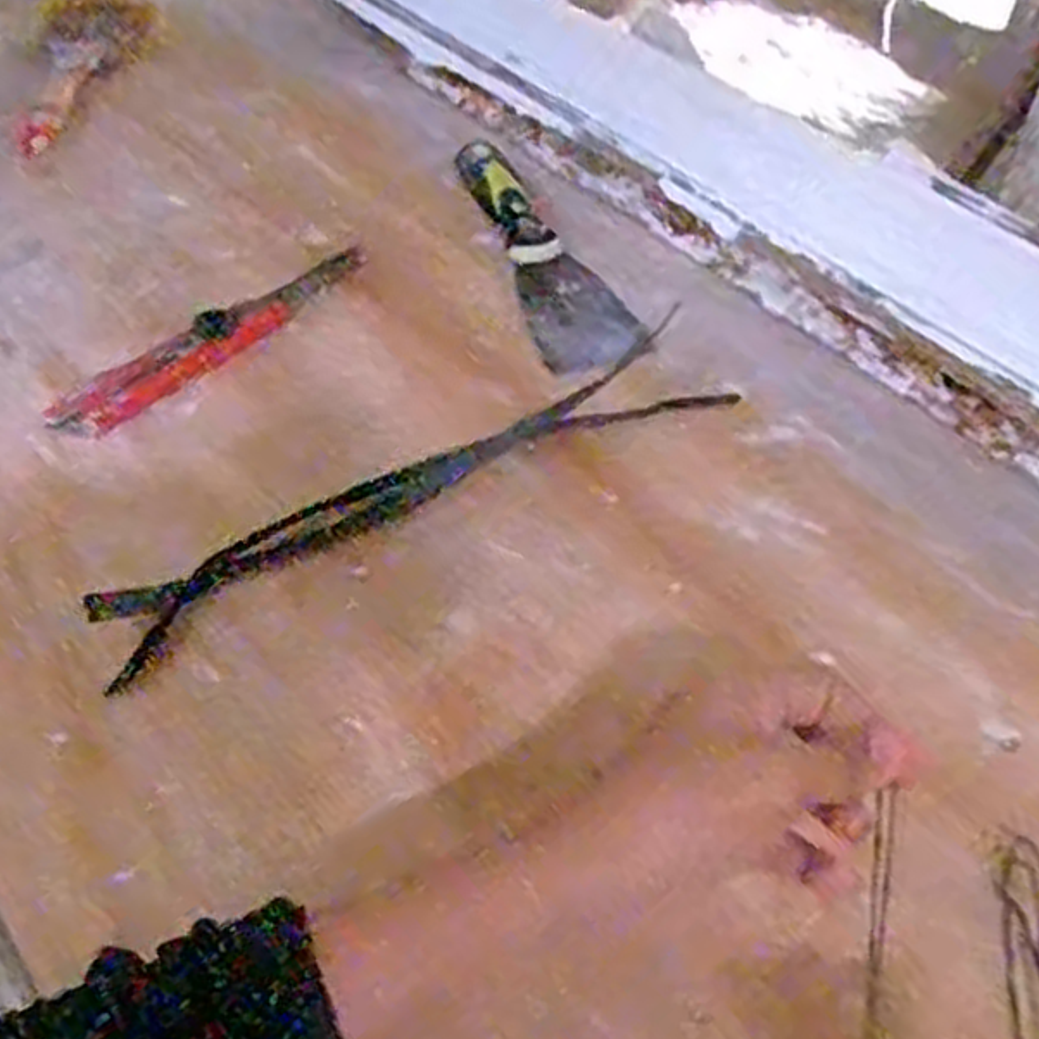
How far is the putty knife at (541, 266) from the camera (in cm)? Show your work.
Opposite edges: (457, 152), (624, 356)
Real size across the view ~ 14.4 cm
Apparent size = sqrt((624 - 457)**2 + (356 - 152)**2) = 264 px
Focal length ~ 1200 px
Depth = focal length * real size / apparent size = 1200 * 14.4 / 264 = 65.5 cm
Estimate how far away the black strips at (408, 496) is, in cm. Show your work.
Opposite edges: (105, 688), (735, 393)
Real size across the view ~ 31.3 cm
Apparent size = sqrt((735 - 105)**2 + (688 - 393)**2) = 696 px
Depth = focal length * real size / apparent size = 1200 * 31.3 / 696 = 54.0 cm
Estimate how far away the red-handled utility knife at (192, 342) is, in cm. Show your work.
Opposite edges: (56, 430), (359, 248)
Real size across the view ~ 17.8 cm
Apparent size = sqrt((359 - 56)**2 + (430 - 248)**2) = 353 px
Depth = focal length * real size / apparent size = 1200 * 17.8 / 353 = 60.5 cm
